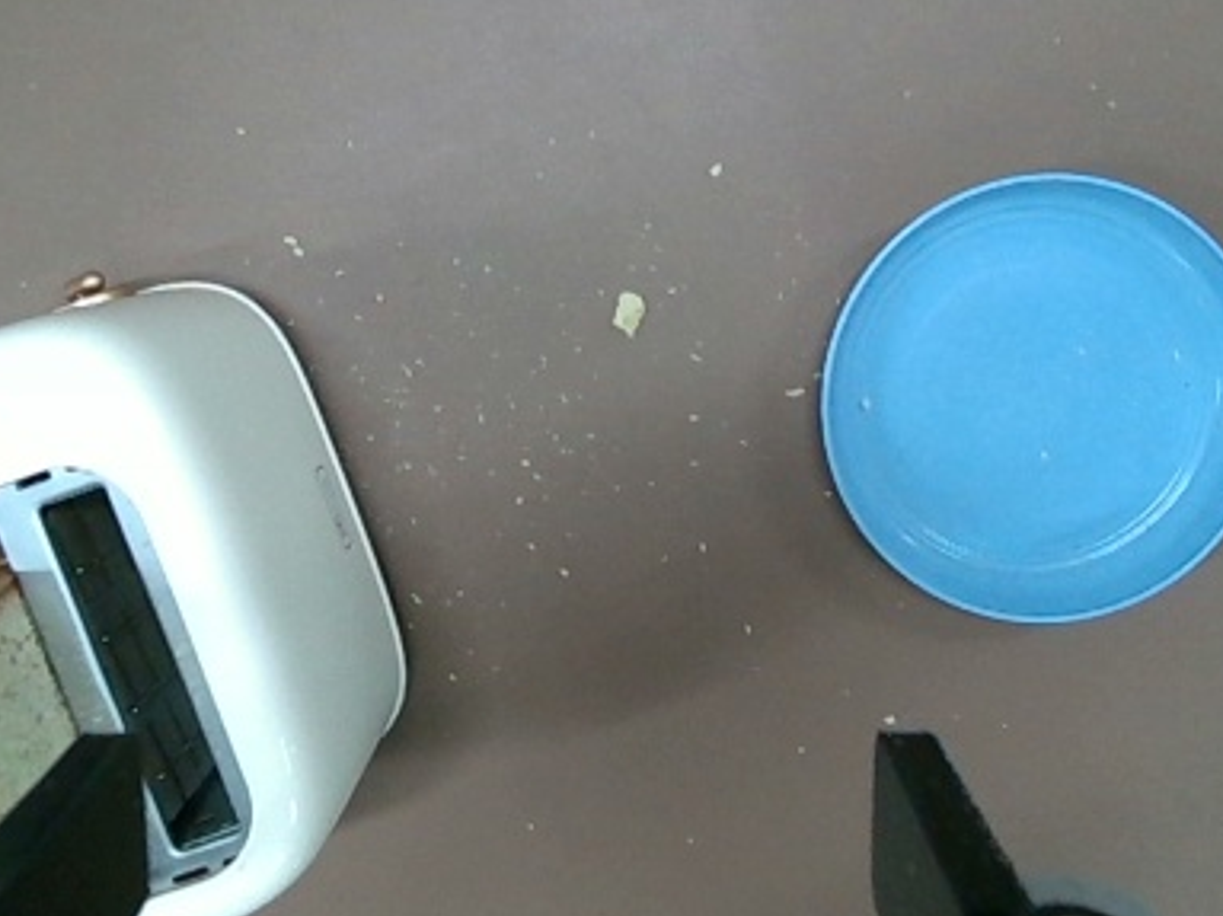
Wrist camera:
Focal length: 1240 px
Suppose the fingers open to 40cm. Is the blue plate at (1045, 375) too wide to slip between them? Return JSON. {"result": false}
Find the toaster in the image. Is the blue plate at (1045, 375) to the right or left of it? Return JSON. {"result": "right"}
